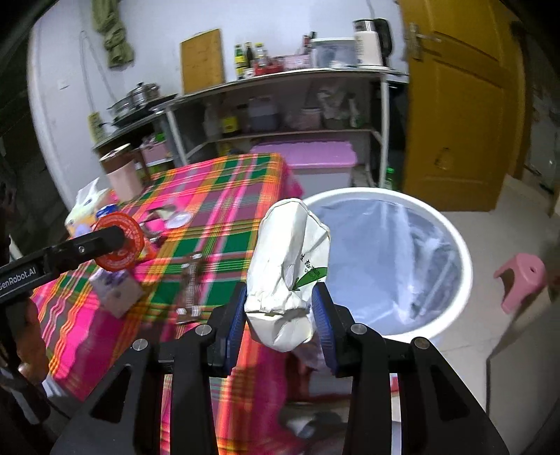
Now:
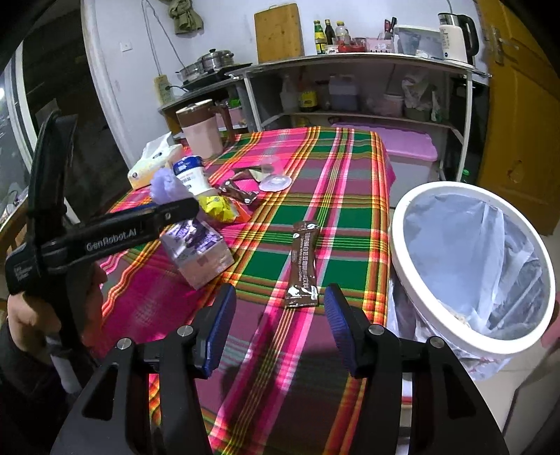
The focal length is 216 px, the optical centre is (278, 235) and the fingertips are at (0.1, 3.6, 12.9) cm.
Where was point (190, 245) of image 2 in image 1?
[108, 283]
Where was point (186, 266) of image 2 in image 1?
[107, 300]
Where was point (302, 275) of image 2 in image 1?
[188, 297]
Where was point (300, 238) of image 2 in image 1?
[189, 267]
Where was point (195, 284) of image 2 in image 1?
[117, 314]
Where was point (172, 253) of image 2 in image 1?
[99, 292]
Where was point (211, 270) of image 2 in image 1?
[126, 302]
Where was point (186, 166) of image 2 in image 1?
[105, 213]
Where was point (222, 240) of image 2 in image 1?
[129, 276]
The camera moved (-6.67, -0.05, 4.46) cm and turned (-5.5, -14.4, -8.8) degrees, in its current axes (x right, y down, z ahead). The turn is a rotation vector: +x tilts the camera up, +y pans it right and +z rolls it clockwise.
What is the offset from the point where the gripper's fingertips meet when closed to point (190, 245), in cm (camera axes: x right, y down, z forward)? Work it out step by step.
Match in image 1: (108, 283)
Lens distortion: too large to triangulate
Depth ≈ 19.3 cm
Right of the camera ≈ -8.4 cm
Down from the camera ≈ 1.0 cm
From the fingertips = (right, down, depth) − fingertips = (-8.4, 1.0, 19.3) − (0.1, 3.6, 12.9) = (-8.5, -2.6, 6.4) cm
Between the fingers? no
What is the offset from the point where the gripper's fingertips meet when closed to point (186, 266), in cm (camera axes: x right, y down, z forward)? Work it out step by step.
Match in image 1: (107, 300)
Lens distortion: too large to triangulate
Depth ≈ 17.9 cm
Right of the camera ≈ -8.2 cm
Down from the camera ≈ 2.7 cm
From the fingertips = (right, down, depth) − fingertips = (-8.2, 2.7, 17.9) − (0.1, 3.6, 12.9) = (-8.3, -0.9, 5.0) cm
Between the fingers? no
